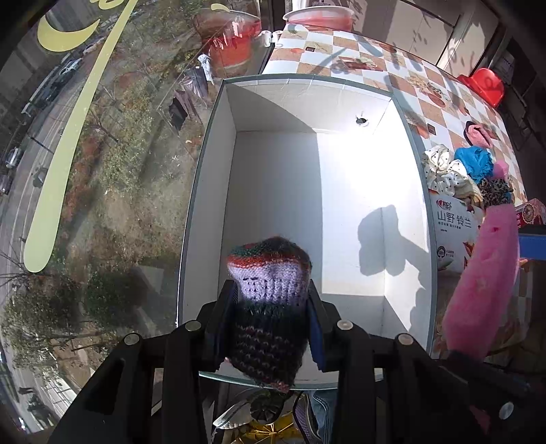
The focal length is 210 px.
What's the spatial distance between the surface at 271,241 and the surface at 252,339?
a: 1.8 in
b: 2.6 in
a
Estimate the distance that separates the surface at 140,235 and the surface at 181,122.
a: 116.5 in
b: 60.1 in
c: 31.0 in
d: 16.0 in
c
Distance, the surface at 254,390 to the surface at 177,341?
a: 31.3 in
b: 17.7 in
a
